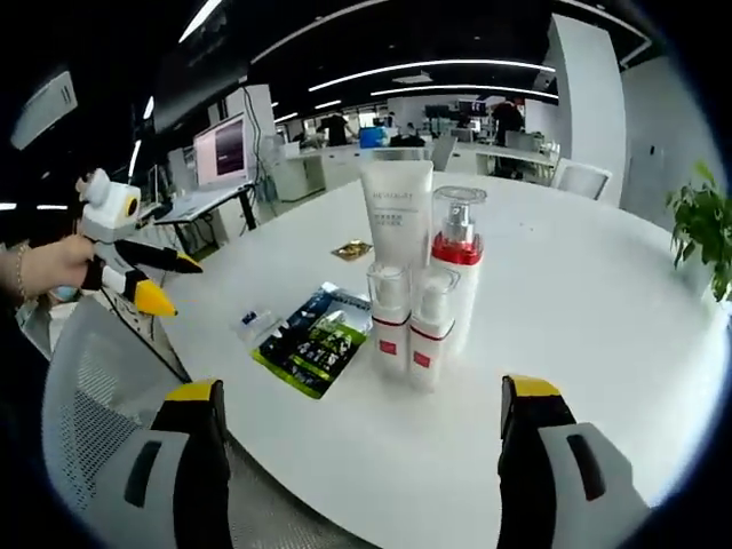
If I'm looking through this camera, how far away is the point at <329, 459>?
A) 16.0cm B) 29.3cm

A

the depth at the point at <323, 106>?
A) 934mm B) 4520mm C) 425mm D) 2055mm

B

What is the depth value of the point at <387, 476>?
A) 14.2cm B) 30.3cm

A

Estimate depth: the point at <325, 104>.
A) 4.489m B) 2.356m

A

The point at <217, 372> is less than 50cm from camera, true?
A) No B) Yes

B

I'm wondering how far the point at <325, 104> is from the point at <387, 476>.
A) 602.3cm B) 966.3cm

A

